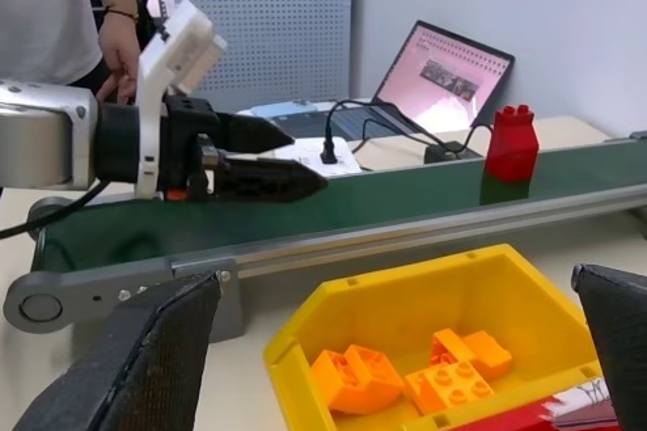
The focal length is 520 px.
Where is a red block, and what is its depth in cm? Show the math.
Location: (512, 152)
Edge pixels: (507, 180), (522, 105)
Span in the image = √((522 - 507)² + (180 - 105)²) = 76 px
True span ≈ 6.7 cm
Distance from the camera = focal length × true span / span in the image = 520 × 6.7 / 76 = 45.8 cm
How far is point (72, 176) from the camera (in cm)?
29.7
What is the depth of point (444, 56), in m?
1.19
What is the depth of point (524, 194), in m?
0.44
